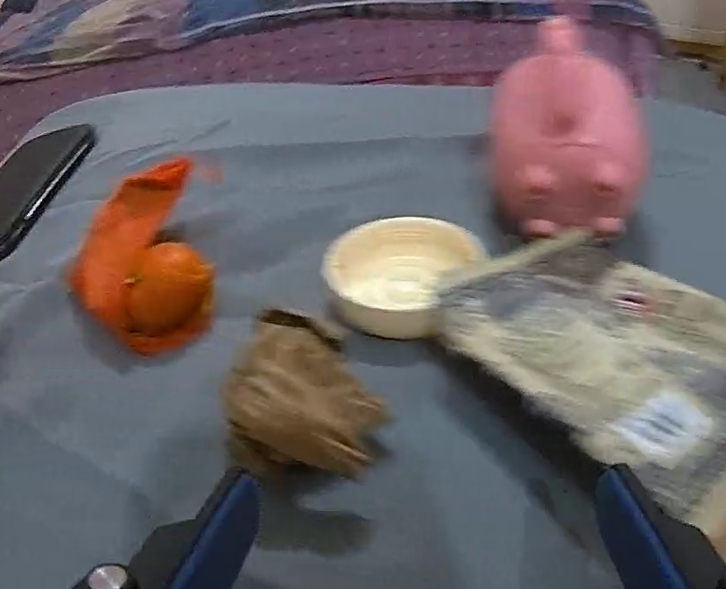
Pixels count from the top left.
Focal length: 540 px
Checking: how far is the spot at <713, 215> from my camera right now? Maybe 0.243 m.
What's the camera's distance to the spot at <24, 157>? 0.353 m.
How far back from the lens is the spot at <236, 12>? The spot at <236, 12> sits about 0.955 m away.
depth of the spot at <289, 538> The depth is 0.143 m.
Roughly how far is the spot at <183, 11> from the spot at <289, 538> in the actual scene? 1.098 m
What's the z-distance of the spot at <499, 151> from the camera? I'd say 0.231 m.
What is the distance between the camera and the spot at <362, 187>? 0.280 m or so.
